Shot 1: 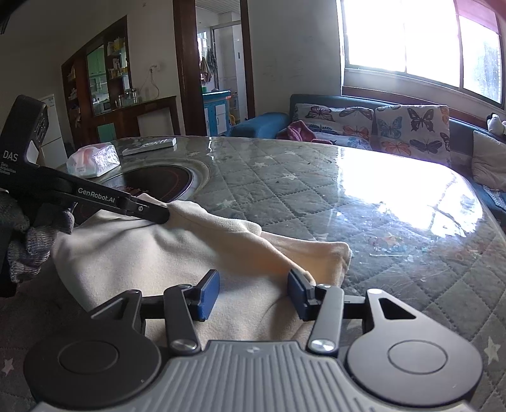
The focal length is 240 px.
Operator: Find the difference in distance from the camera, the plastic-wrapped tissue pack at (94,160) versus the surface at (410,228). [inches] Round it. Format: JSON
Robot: {"value_in": 8}
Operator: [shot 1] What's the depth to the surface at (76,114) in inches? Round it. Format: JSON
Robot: {"value_in": 120}
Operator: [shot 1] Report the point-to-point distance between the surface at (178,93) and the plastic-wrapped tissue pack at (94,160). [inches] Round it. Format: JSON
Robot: {"value_in": 86}
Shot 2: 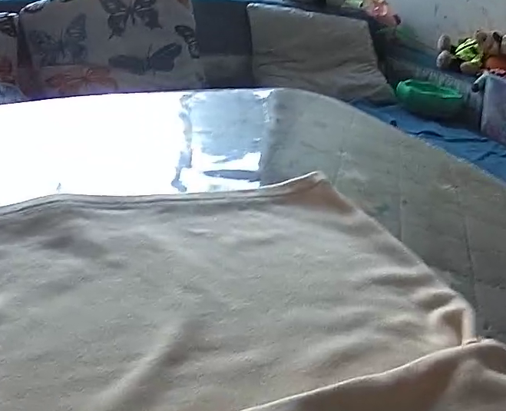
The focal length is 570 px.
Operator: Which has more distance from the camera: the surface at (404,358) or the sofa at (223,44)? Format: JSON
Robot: {"value": "sofa at (223,44)"}
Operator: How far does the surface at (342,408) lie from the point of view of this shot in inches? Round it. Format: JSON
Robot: {"value_in": 8}
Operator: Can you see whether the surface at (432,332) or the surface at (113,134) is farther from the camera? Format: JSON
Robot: {"value": "surface at (113,134)"}
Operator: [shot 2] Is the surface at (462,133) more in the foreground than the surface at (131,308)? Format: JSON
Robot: {"value": false}
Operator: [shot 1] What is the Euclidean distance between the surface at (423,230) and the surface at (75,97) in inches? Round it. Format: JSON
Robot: {"value_in": 189}
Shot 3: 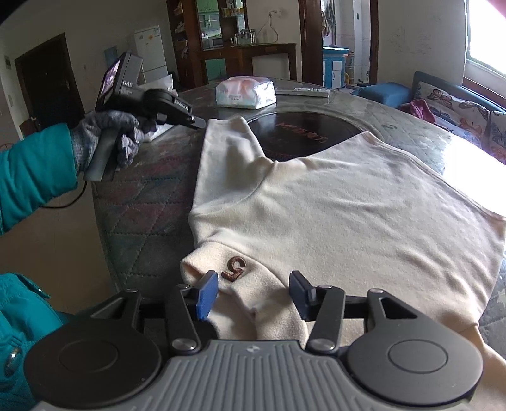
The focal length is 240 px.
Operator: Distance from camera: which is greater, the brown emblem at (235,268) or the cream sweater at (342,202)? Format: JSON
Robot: {"value": "cream sweater"}
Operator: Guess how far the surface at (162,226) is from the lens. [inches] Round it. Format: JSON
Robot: {"value_in": 9}
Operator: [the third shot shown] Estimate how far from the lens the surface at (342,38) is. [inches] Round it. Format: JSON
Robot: {"value_in": 117}
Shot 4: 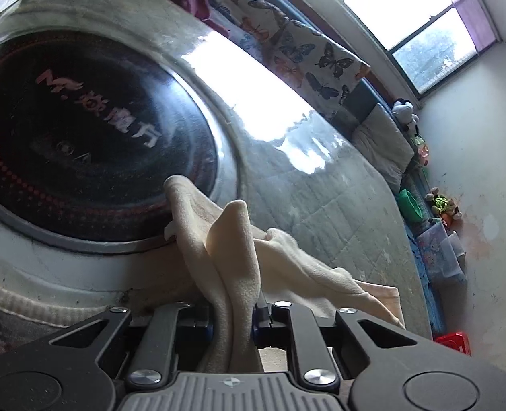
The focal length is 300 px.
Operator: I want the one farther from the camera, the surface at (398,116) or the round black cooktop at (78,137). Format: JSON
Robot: {"value": "surface at (398,116)"}
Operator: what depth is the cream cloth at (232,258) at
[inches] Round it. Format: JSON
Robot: {"value_in": 5}
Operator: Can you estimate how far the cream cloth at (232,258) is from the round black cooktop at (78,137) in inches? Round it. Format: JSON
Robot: {"value_in": 5}
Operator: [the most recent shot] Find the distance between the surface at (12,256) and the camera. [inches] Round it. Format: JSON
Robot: {"value_in": 4}
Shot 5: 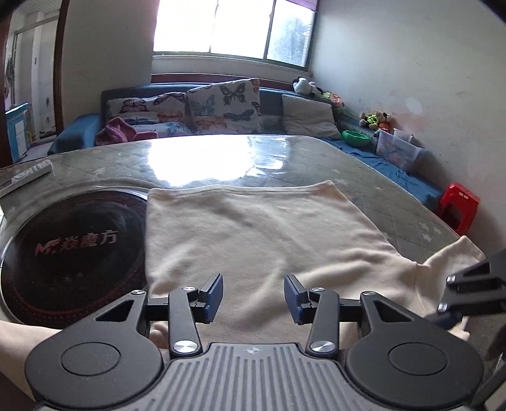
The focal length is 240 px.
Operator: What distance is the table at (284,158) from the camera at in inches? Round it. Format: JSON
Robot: {"value_in": 19}
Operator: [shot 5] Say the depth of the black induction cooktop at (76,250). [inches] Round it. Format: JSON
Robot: {"value_in": 8}
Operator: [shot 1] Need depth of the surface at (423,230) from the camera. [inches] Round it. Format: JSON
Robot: {"value_in": 9}
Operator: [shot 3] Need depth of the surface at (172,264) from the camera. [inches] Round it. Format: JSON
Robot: {"value_in": 8}
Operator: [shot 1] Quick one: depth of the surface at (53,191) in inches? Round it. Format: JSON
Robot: {"value_in": 5}
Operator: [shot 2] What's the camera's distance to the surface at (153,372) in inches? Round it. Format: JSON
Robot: {"value_in": 9}
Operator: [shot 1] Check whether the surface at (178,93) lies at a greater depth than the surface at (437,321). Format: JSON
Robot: {"value": true}
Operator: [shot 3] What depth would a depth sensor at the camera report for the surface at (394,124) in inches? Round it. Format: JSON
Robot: {"value_in": 16}
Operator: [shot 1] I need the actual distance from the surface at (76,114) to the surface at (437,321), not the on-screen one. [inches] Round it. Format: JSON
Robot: {"value_in": 191}
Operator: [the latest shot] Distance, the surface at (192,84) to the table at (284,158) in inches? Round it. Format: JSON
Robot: {"value_in": 64}
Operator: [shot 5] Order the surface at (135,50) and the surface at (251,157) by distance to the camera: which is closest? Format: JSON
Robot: {"value": "surface at (251,157)"}
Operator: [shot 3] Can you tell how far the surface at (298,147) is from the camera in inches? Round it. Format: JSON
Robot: {"value_in": 14}
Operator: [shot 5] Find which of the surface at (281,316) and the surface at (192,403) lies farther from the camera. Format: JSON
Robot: {"value": "surface at (281,316)"}
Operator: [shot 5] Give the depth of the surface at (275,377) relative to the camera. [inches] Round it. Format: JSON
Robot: {"value_in": 2}
